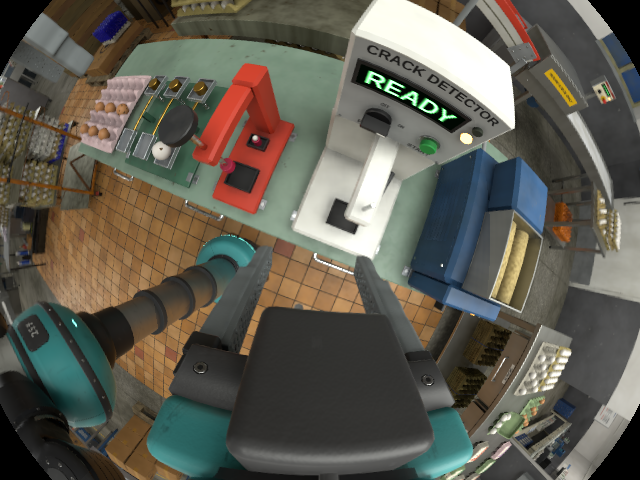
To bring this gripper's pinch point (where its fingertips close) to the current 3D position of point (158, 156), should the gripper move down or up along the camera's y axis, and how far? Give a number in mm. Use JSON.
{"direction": "up", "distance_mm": 200}

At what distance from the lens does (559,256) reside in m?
1.518

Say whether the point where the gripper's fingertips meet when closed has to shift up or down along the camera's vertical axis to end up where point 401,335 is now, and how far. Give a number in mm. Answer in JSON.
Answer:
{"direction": "down", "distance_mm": 26}

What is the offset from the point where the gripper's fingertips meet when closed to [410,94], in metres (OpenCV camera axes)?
(0.100, -0.170, 0.011)

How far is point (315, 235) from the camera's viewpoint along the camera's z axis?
1.541 ft

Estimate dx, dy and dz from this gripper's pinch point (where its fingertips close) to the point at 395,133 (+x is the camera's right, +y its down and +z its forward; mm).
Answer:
(113, -169, 105)

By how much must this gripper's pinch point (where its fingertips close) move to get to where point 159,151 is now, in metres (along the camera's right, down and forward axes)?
(-0.343, -0.208, 0.184)

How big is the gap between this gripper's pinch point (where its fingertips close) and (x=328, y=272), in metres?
1.221

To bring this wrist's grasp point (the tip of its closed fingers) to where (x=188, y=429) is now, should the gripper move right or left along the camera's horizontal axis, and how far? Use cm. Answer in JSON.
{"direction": "left", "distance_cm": 2.5}

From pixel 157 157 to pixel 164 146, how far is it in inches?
1.15

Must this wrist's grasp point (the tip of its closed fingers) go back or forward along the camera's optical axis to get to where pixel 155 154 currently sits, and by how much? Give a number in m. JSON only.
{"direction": "forward", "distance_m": 0.184}

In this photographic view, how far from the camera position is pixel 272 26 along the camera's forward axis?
430 millimetres

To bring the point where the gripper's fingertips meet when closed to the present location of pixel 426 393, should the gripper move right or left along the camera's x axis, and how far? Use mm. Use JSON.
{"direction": "right", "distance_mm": 36}

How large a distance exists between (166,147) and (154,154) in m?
0.032

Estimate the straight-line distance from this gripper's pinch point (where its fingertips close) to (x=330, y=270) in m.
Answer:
1.220

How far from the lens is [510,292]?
0.294 meters

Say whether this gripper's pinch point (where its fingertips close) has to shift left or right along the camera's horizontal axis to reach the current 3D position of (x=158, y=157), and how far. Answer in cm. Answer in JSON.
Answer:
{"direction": "left", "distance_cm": 35.2}

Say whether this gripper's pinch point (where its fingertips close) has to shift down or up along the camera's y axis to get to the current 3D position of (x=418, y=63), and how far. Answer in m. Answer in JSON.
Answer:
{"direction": "up", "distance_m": 0.174}

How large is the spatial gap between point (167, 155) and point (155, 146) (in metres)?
0.038

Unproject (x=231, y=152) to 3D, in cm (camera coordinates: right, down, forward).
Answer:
(-21.3, -21.0, 46.3)
